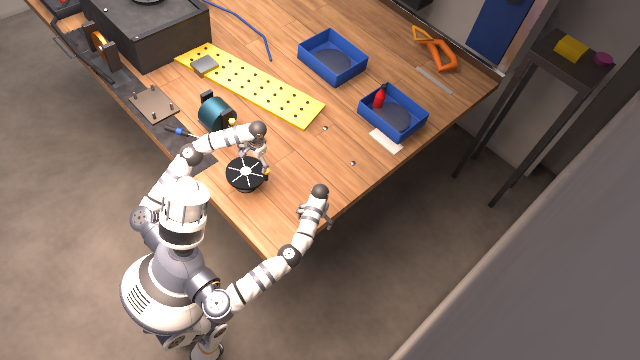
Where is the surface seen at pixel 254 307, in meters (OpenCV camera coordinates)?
(-0.372, 0.723, 2.608)

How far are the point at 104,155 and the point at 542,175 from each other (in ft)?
10.20

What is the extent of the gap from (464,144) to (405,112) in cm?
118.9

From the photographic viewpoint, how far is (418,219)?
10.070 ft

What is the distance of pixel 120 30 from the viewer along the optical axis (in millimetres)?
2315

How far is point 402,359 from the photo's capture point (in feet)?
3.39

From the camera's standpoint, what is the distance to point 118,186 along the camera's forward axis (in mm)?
2943

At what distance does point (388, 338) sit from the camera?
2599 mm

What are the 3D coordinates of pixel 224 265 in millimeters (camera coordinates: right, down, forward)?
(-567, 507, 2728)

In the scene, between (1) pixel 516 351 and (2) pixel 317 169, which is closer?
(1) pixel 516 351

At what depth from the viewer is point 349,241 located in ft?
9.57

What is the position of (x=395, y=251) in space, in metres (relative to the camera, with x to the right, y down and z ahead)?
(0.479, 0.453, 2.914)

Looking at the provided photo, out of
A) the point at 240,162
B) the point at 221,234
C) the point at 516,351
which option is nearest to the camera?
the point at 516,351

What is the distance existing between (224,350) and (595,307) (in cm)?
254.8

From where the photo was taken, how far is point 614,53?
8.214 feet

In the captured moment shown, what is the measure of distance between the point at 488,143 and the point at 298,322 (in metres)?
1.98

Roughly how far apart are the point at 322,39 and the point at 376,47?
34.1cm

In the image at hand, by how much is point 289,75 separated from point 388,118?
60.9 centimetres

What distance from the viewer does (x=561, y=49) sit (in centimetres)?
235.1

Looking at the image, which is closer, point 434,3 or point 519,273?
point 519,273

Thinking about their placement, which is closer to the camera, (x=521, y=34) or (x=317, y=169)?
(x=317, y=169)

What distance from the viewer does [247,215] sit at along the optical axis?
2050 mm

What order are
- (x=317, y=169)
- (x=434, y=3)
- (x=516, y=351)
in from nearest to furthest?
(x=516, y=351), (x=317, y=169), (x=434, y=3)
